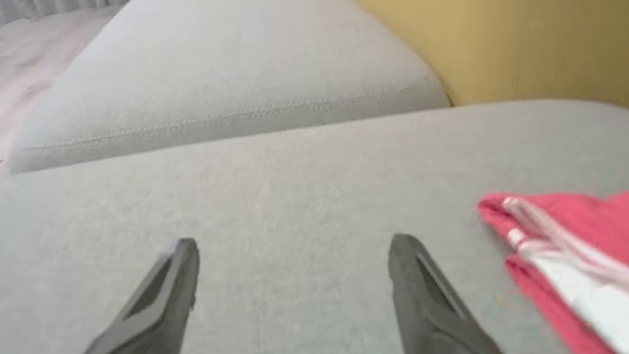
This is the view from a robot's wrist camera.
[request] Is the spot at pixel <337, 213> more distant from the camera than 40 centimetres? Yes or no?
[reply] no
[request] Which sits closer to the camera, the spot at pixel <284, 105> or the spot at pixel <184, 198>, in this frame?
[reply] the spot at pixel <184, 198>
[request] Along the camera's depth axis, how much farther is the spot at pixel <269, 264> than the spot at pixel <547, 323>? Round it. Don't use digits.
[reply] four centimetres
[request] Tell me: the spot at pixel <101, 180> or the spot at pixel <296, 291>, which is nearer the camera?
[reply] the spot at pixel <296, 291>
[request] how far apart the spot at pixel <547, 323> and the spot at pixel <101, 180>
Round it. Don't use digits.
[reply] thirty centimetres
